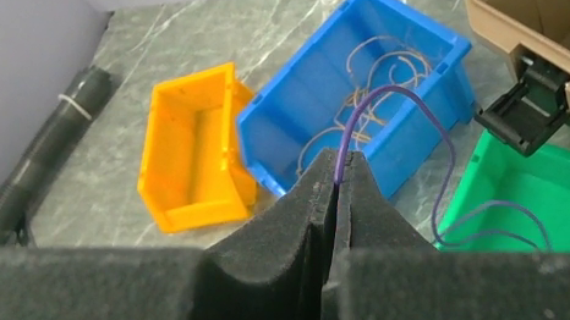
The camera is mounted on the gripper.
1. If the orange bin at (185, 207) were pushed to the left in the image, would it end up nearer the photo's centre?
no
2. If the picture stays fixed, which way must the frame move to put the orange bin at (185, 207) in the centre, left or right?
left
